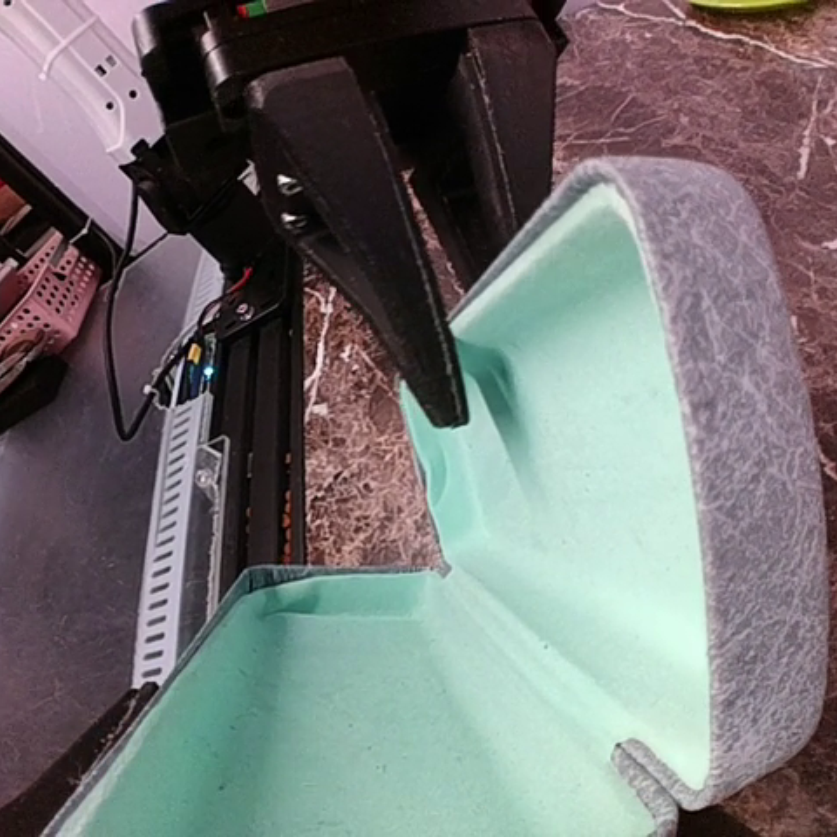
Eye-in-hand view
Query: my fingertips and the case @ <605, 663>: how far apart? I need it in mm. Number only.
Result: 43
